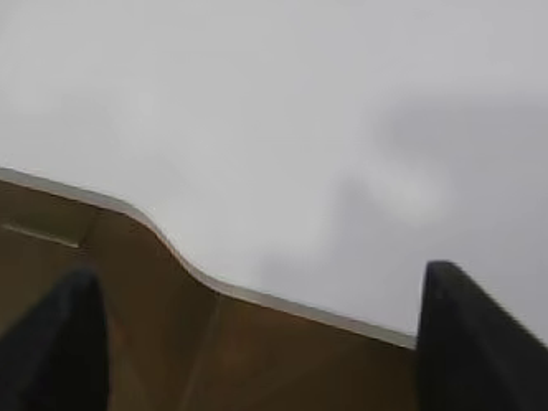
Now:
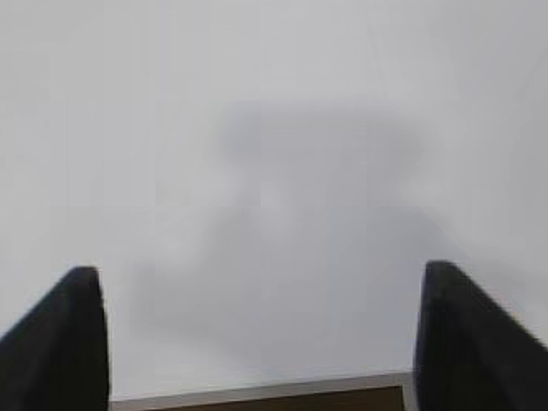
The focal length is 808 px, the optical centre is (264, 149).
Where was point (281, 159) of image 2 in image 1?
[481, 122]
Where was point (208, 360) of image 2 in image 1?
[350, 285]
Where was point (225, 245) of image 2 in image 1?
[399, 185]
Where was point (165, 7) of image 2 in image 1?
out of view
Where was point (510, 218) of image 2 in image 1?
out of view
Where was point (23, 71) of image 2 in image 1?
out of view
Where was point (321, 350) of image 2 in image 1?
hidden
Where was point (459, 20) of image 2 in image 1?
out of view
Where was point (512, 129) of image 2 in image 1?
out of view
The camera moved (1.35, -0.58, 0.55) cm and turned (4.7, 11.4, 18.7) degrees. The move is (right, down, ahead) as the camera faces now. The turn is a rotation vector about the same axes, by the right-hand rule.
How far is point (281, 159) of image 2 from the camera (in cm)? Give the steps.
In image 1: (481, 122)
Lens distortion: small
Corrected for the turn = (481, 122) rotated by (-4.7, -11.4, -18.7) degrees = (309, 147)
Shift in x = 309 − 281 = 28 px
Pixels from centre = 309 − 264 = 45 px
Depth = (focal length × move right − pixels from centre × move ahead) ÷ shift = (808 × 1.35 − 45 × 0.55) ÷ 28 = (1090.8 − 24.75) ÷ 28 = 1066.05 ÷ 28 = 38.1 cm
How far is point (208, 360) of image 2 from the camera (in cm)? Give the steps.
In image 1: (350, 285)
Lens distortion: small
Corrected for the turn = (350, 285) rotated by (-4.7, -11.4, -18.7) degrees = (242, 343)
Shift in x = 242 − 208 = 34 px
Pixels from centre = 242 − 264 = -22 px
Depth = (focal length × move right − pixels from centre × move ahead) ÷ shift = (808 × 1.35 − (-22) × 0.55) ÷ 34 = (1090.8 − (-12.1)) ÷ 34 = 1102.9 ÷ 34 = 32.4 cm
